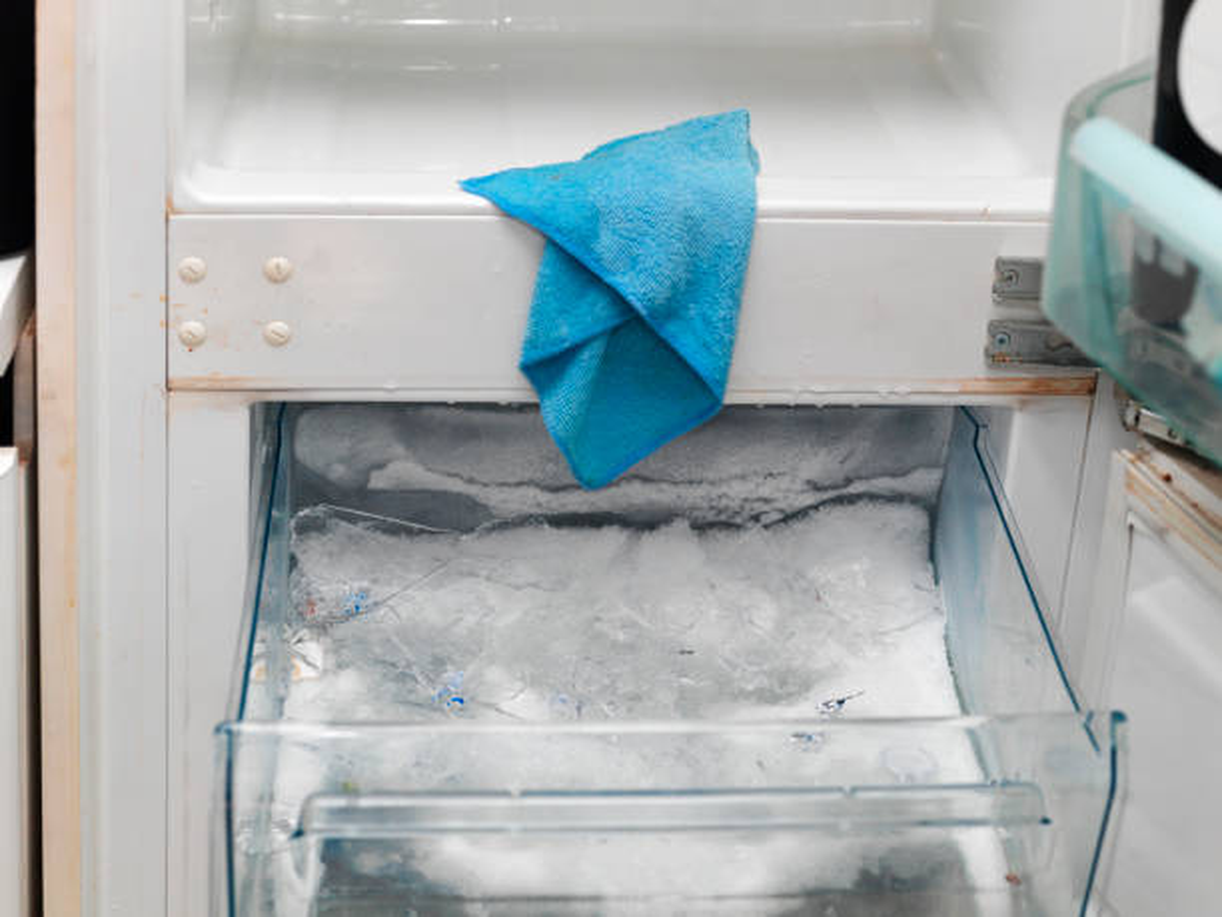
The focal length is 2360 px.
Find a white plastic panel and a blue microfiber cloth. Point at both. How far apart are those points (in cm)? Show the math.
White plastic panel: at (490, 272), depth ≈ 137.8 cm
Blue microfiber cloth: at (633, 286), depth ≈ 135.2 cm
Gap across the image ≈ 8.4 cm
Depth gap = 137.8 - 135.2 = 2.6 cm
Total distance = √(gap across the image² + depth gap²) = √(8.4² + 2.6²) = 8.8 cm
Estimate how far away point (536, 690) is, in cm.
142.1
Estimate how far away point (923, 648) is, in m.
1.458
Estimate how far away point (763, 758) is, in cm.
130.9
